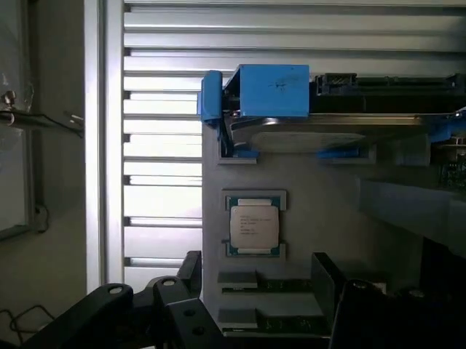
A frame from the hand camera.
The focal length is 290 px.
[request] In the real world, how wide is the cpu?
A. 4.3 centimeters
B. 2.9 centimeters
[reply] A
[request] What's the distance to the cpu from the camera position?
A. 11.6 centimeters
B. 25.2 centimeters
[reply] B
